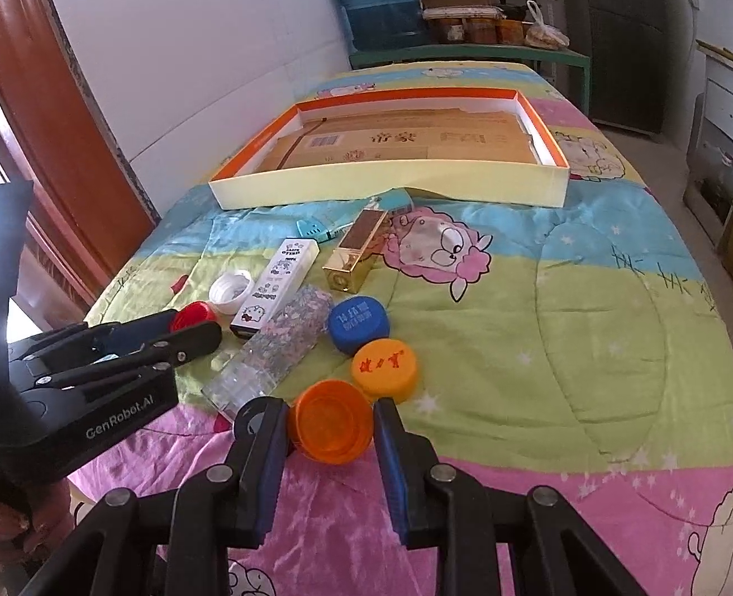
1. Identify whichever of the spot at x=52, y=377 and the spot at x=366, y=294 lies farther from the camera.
The spot at x=366, y=294
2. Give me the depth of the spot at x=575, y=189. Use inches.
9.5 inches
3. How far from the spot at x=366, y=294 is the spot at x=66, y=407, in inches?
6.3 inches
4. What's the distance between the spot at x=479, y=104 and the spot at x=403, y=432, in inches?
16.6 inches
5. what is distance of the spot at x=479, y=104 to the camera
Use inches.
14.6 inches
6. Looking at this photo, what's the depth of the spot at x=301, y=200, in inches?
11.0 inches
